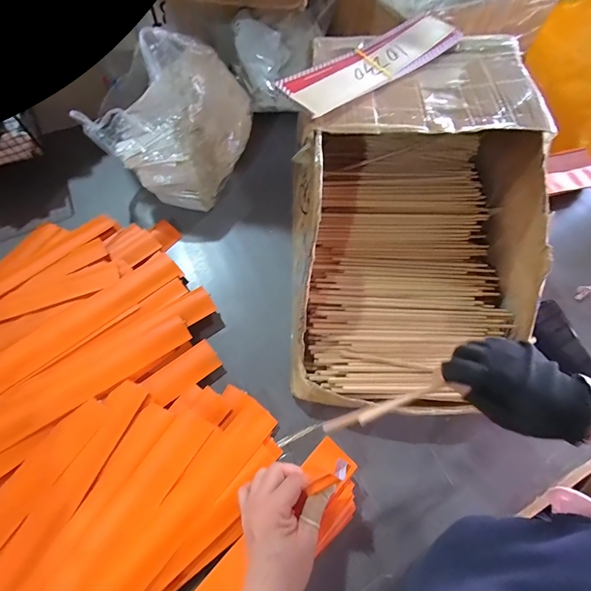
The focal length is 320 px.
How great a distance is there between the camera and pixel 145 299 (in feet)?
1.496

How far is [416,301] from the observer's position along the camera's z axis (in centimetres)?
45.5

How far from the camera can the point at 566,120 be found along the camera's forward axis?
3.036 feet

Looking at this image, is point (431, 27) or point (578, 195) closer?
point (431, 27)

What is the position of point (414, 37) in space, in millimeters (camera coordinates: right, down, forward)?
(166, -362, 446)

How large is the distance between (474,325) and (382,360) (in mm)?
148

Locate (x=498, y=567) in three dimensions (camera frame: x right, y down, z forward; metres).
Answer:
(0.146, 0.196, 0.230)

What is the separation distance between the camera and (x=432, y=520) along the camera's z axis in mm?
377

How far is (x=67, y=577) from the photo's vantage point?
0.321 meters

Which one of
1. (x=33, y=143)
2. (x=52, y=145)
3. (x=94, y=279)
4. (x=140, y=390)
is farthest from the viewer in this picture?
(x=52, y=145)

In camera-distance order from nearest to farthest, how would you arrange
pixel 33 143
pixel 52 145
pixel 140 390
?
1. pixel 140 390
2. pixel 33 143
3. pixel 52 145

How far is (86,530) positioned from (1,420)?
0.165 meters

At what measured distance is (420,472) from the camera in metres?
0.402

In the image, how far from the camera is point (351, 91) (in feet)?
1.307

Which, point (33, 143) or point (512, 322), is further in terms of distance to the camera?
point (33, 143)

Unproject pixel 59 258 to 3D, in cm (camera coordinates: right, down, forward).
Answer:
(-36.0, -5.7, 48.7)

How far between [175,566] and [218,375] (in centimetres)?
21.0

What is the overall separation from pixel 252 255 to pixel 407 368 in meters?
0.312

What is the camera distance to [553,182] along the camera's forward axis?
1.954 feet

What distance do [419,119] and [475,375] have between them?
29.9cm

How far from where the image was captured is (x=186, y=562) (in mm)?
345

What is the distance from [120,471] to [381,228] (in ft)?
1.530

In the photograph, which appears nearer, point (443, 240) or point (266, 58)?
point (443, 240)
